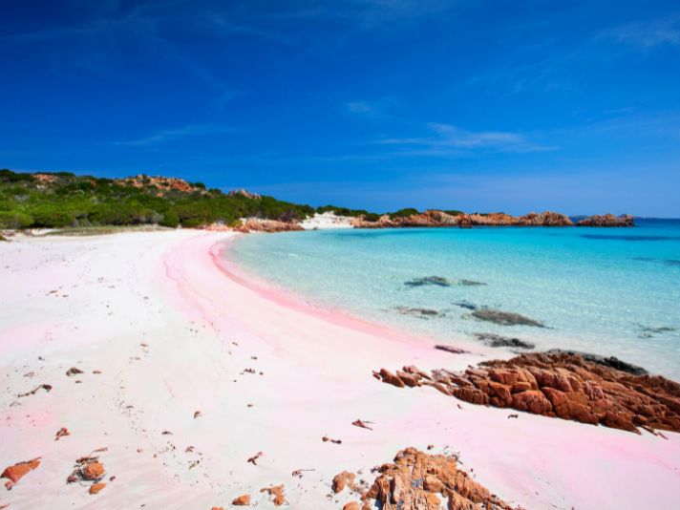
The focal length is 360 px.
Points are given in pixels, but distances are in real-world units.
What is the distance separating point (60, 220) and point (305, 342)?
25.2 metres

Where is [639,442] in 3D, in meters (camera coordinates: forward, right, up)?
(3.47, 2.93, -1.84)

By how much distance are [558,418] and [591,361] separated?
2.32m

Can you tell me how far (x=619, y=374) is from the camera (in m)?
4.76

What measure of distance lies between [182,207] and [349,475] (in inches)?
1495

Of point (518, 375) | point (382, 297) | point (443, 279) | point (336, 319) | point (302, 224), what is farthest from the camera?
point (302, 224)

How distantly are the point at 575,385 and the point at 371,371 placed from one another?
2434mm

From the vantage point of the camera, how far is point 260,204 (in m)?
49.7

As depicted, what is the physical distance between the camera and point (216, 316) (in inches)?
278

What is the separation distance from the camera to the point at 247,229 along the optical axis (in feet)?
124

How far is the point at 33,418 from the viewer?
10.9 feet

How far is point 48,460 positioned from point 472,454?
10.8ft

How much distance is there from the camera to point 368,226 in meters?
60.2

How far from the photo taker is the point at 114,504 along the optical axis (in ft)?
7.79

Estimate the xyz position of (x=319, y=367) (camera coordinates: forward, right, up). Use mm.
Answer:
(5072, -284, -1568)

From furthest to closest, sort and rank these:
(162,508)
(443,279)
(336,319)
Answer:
(443,279) → (336,319) → (162,508)

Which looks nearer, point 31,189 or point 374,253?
point 374,253

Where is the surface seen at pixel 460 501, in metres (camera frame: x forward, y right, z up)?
(2.30, 0.77, -1.58)

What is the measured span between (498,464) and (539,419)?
1.12 metres

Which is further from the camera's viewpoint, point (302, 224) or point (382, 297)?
point (302, 224)

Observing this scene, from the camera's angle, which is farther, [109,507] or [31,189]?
[31,189]

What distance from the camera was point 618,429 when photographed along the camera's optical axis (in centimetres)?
367

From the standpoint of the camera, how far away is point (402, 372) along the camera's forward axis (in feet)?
15.5
